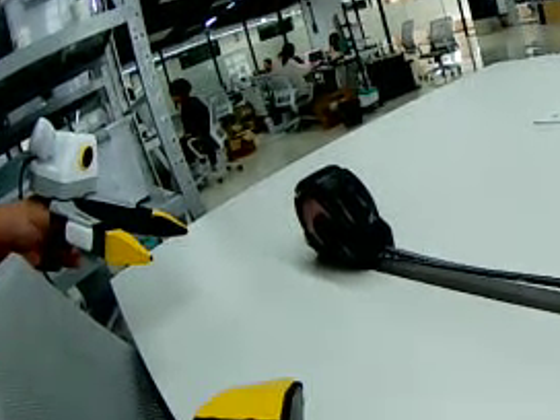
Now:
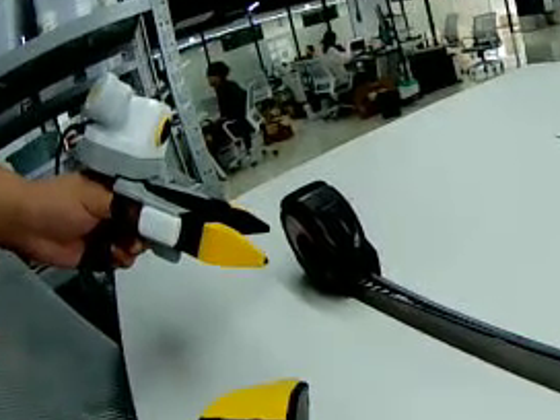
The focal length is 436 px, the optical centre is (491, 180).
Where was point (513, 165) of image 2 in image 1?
[498, 149]
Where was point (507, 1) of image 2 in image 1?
[461, 5]
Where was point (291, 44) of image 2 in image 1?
[248, 59]
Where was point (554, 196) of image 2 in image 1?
[542, 171]
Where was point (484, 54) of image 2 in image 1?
[441, 59]
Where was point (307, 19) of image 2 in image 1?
[263, 33]
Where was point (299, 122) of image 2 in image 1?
[261, 136]
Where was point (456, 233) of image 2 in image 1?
[457, 208]
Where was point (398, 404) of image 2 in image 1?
[436, 348]
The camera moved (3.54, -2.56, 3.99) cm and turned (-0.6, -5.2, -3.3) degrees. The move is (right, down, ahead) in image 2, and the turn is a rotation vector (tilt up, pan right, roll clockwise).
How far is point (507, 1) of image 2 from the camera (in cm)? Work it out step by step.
In image 1: (461, 5)
Lens distortion: too large to triangulate
Estimated depth ≈ 505.4 cm
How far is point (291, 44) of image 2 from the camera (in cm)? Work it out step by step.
In image 1: (248, 59)
Lens distortion: too large to triangulate
Estimated depth ≈ 510.9 cm
